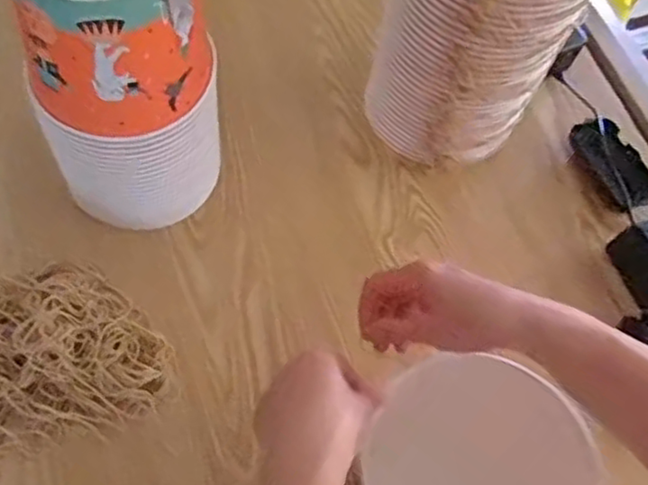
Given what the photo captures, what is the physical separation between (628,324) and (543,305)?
27.1 centimetres

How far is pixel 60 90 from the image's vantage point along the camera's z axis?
498 millimetres

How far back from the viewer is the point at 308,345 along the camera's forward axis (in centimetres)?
63.2

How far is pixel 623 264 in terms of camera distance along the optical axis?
28.01 inches

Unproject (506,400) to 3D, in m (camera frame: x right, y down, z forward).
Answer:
(0.168, 0.149, 0.639)

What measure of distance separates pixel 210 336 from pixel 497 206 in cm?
33.7

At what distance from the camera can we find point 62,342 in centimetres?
56.5

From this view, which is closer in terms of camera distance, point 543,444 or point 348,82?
point 543,444

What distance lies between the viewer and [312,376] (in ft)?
2.042

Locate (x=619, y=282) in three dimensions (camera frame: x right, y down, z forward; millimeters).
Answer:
(297, 41, 710)

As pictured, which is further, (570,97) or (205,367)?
(570,97)

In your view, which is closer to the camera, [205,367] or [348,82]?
[205,367]

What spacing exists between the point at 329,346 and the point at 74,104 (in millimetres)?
315

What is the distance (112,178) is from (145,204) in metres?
0.042

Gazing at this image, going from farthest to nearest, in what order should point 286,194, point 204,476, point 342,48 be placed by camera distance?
point 342,48 > point 286,194 > point 204,476

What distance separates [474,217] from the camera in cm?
72.3

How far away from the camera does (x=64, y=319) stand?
575 millimetres

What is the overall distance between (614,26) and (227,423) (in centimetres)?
70.1

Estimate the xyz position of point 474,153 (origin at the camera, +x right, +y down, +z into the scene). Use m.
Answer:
(0.160, -0.096, 0.744)

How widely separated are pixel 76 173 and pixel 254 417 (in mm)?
291

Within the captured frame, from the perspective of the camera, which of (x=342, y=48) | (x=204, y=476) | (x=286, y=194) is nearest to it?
(x=204, y=476)

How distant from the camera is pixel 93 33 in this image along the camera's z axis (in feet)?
1.455

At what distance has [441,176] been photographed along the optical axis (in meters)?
0.733
